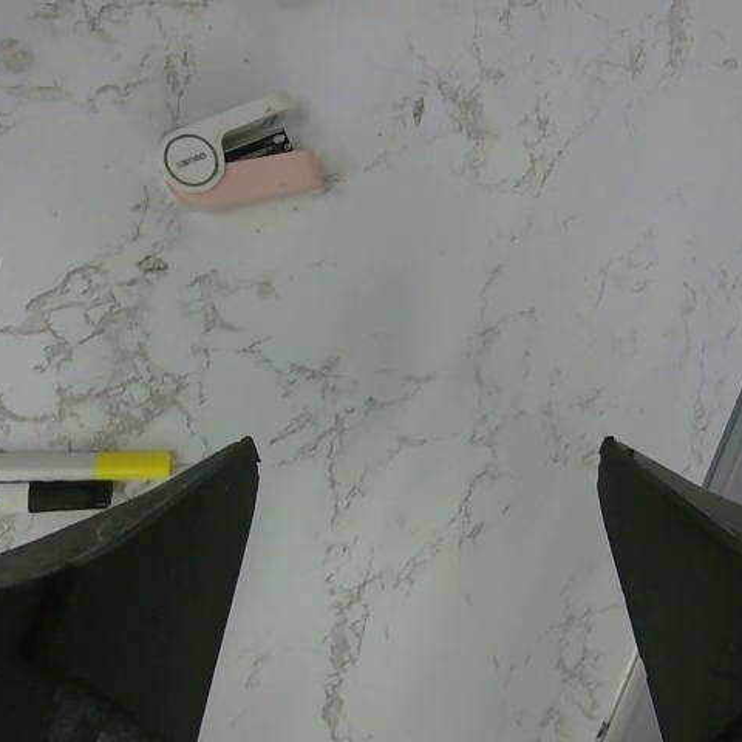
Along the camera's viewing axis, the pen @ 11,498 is 0.25 m out.
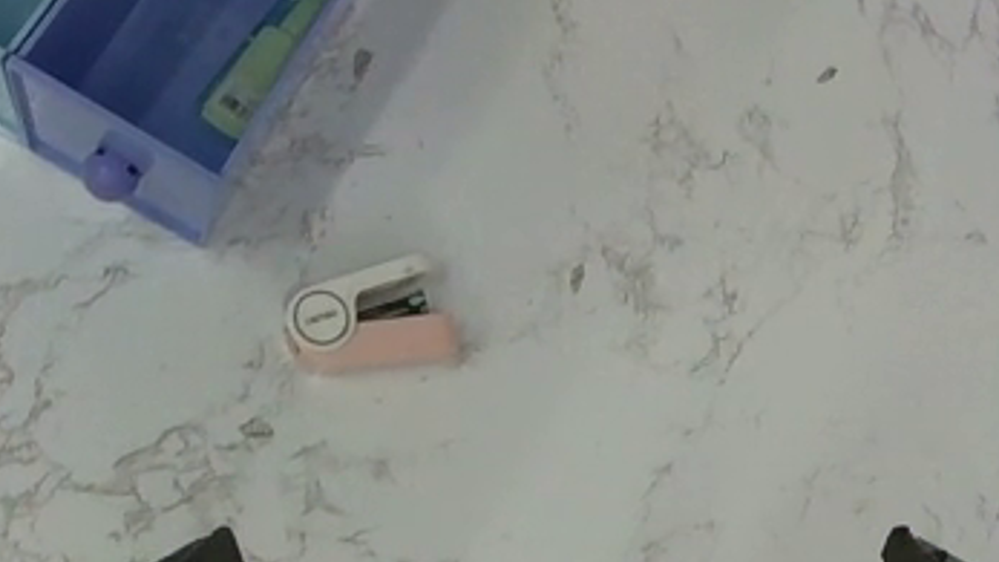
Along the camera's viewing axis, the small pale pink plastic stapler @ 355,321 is 0.43 m out.
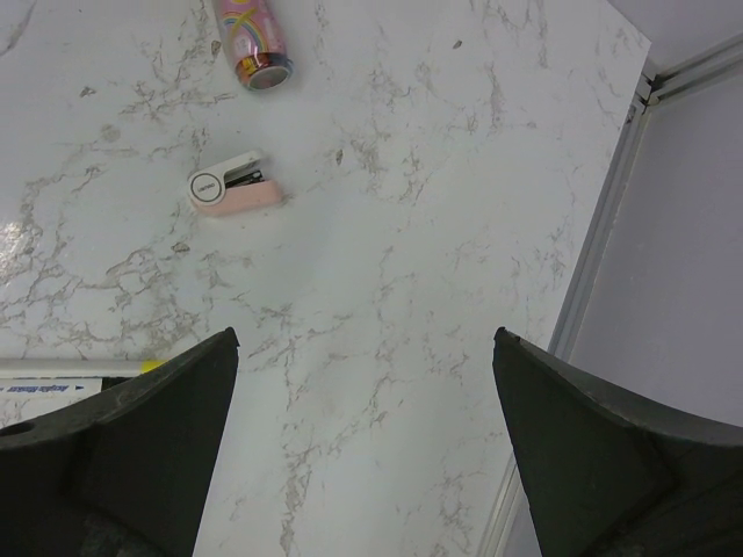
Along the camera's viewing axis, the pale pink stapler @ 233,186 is 0.34 m out.
